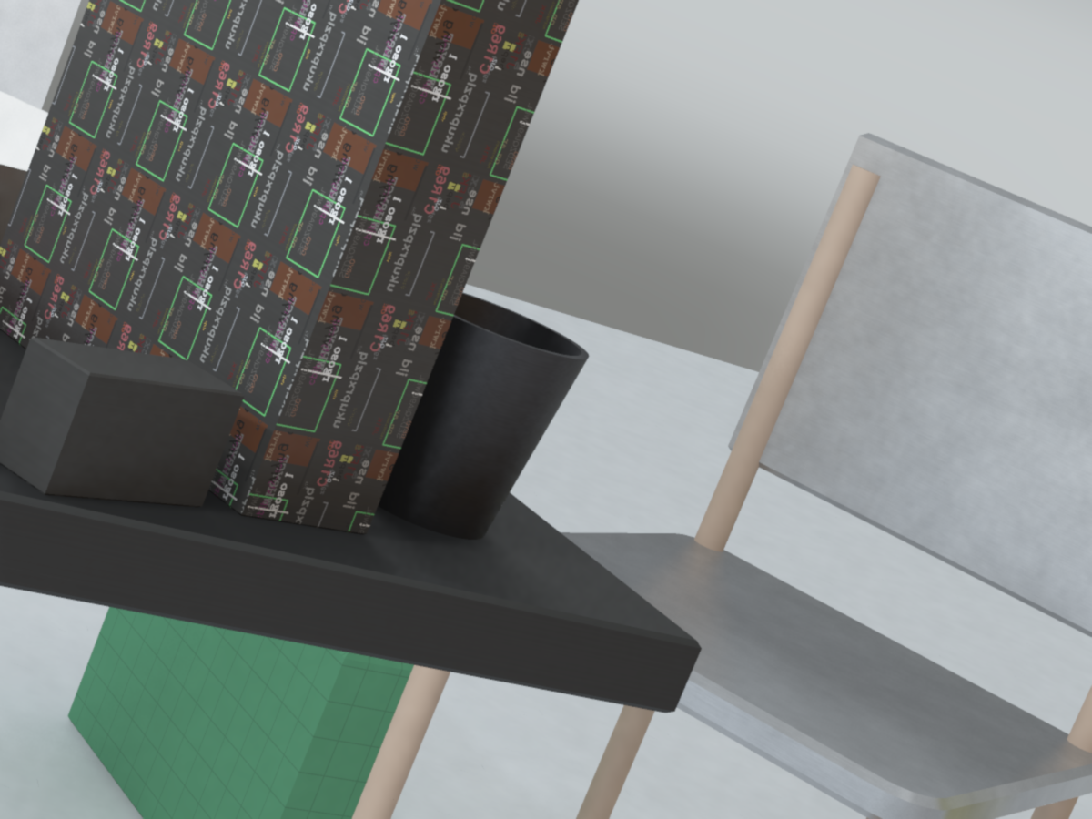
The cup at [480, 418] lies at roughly 0.91 m from the camera.
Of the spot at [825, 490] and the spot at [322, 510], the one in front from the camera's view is the spot at [322, 510].
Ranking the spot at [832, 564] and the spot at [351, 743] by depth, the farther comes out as the spot at [832, 564].
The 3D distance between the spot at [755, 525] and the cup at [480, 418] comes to 4.05 m.
